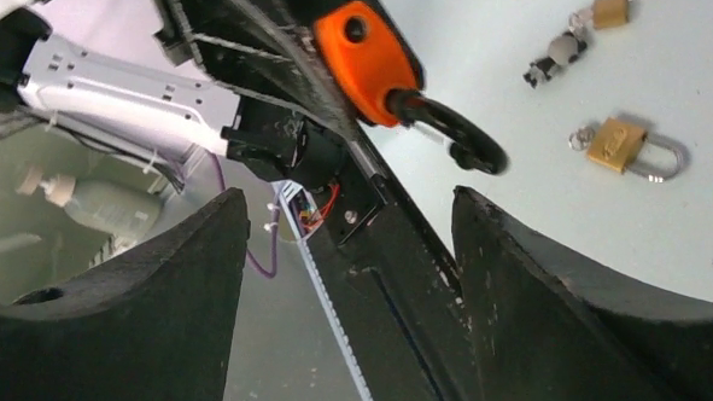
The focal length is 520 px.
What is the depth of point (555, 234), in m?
0.41
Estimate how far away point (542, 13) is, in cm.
50.3
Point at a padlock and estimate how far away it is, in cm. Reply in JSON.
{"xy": [612, 145], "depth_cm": 39.2}
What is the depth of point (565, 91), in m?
0.45
